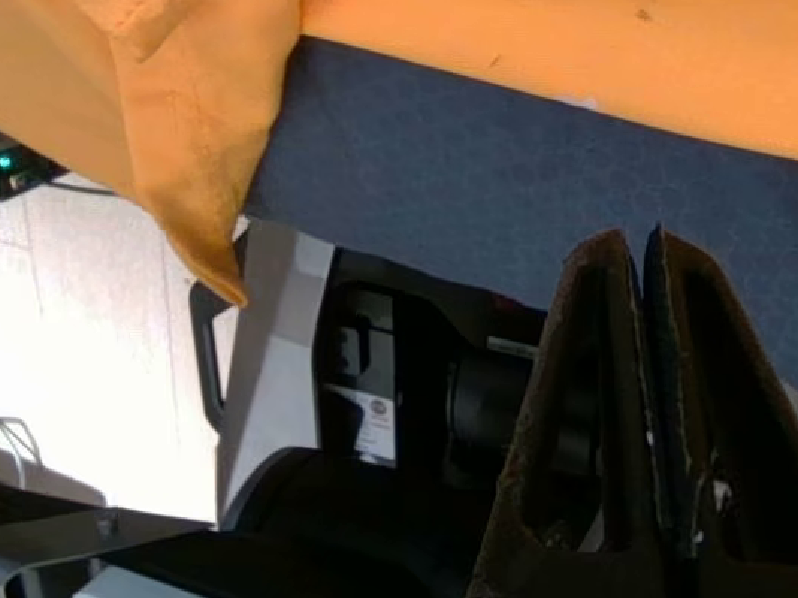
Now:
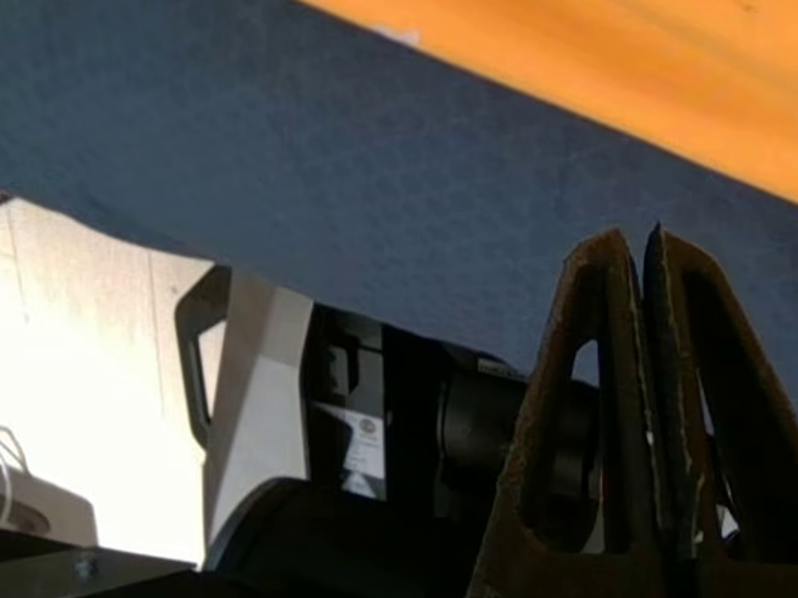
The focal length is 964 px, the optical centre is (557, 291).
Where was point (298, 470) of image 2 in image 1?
[309, 441]
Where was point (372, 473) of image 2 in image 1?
[382, 453]
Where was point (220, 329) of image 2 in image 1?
[233, 313]
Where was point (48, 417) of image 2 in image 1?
[62, 409]
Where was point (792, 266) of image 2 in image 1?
[788, 181]
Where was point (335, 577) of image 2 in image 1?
[349, 539]
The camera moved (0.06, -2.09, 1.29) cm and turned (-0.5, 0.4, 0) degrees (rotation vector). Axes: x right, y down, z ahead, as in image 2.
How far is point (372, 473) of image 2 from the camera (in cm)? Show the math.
Same point in image 1: (382, 453)
Lens distortion: small
With the camera's turn undone = (382, 453) rotated by (0.5, -0.4, 0) degrees = (375, 445)
Shift in y = 445 - 473 = -28 px
Pixels from centre = 445 - 291 = 154 px
Depth = (focal length × move down - pixels from centre × move ahead) / shift = (964 × (-2.09) - 154 × 1.29) / (-28) = (-2014.76 - 198.66) / (-28) = -2213.42 / (-28) = 79.1 cm
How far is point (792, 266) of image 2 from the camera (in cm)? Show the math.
Same point in image 1: (788, 181)
Lens distortion: small
With the camera's turn undone = (788, 181) rotated by (0.5, -0.4, 0) degrees = (781, 173)
Shift in y = 173 - 266 = -93 px
Pixels from centre = 173 - 291 = -118 px
Depth = (focal length × move down - pixels from centre × move ahead) / shift = (964 × (-2.09) - (-118) × 1.29) / (-93) = (-2014.76 - (-152.22)) / (-93) = -1862.54 / (-93) = 20.0 cm
